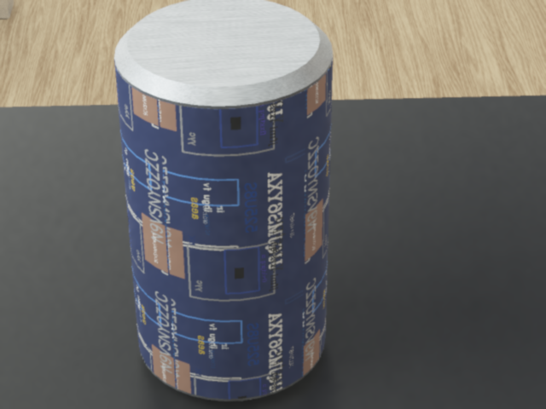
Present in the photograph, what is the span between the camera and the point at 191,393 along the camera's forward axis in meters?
0.421

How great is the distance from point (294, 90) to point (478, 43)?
1.644 meters

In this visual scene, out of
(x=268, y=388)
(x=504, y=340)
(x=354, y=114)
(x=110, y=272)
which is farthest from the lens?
(x=354, y=114)

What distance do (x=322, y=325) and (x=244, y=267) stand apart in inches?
2.13

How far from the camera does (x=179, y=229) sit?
383 millimetres

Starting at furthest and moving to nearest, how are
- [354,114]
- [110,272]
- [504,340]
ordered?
1. [354,114]
2. [110,272]
3. [504,340]

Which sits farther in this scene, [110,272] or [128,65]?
[110,272]

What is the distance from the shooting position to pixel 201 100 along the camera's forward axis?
0.355 meters

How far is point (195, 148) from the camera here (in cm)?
36.4

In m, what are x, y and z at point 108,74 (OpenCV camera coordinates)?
(-0.245, -0.194, 1.881)

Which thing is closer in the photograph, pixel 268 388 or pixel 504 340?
pixel 268 388

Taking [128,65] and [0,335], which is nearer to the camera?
[128,65]

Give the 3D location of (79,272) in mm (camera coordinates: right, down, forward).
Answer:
(-74, 26, 484)

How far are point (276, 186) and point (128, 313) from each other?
11.3 cm

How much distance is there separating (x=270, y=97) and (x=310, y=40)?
1.21 inches

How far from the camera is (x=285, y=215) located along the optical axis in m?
0.383

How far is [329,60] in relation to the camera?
0.375m

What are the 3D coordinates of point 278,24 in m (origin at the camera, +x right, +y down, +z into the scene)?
(0.002, -0.055, 0.387)

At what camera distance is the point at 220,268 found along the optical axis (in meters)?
0.388

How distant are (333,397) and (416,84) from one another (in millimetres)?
1459

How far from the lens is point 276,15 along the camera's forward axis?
1.285ft

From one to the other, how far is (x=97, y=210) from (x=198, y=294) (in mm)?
134

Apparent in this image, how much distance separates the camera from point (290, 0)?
6.841 feet
